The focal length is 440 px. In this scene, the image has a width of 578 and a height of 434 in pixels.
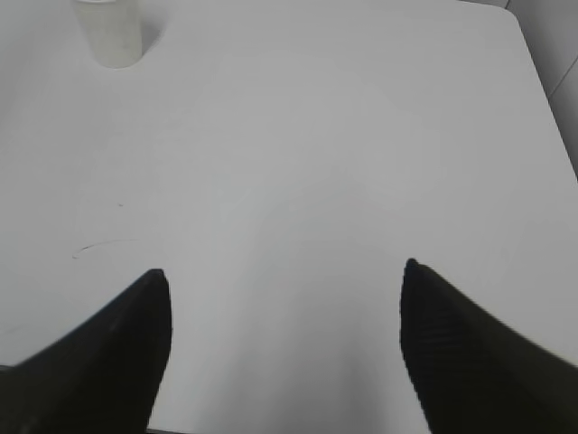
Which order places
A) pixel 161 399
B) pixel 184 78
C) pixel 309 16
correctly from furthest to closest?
pixel 309 16 → pixel 184 78 → pixel 161 399

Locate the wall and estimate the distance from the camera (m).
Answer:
(560,54), 0.565 m

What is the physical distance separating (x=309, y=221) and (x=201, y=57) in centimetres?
24.8

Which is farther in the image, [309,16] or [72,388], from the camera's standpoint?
[309,16]

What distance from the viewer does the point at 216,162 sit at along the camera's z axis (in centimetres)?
42.1

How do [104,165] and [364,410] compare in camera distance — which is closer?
[364,410]

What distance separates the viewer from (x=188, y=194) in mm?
396

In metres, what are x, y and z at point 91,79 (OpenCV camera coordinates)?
(-0.211, -0.128, 0.472)

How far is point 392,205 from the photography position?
16.13 inches

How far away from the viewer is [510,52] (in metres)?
0.575

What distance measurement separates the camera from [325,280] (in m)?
0.358

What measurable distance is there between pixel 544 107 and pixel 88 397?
0.565 metres

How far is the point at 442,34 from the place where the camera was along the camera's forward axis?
1.915 feet

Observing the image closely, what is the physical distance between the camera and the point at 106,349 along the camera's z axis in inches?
3.19

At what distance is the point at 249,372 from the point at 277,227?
0.122 metres

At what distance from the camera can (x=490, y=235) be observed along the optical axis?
0.400 metres

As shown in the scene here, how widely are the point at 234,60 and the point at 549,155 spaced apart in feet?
1.173

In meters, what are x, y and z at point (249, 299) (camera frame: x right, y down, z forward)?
(-0.032, 0.077, 0.343)
